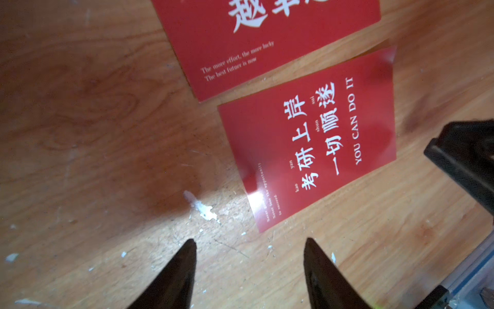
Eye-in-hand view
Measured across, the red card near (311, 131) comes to 3.7 inches.
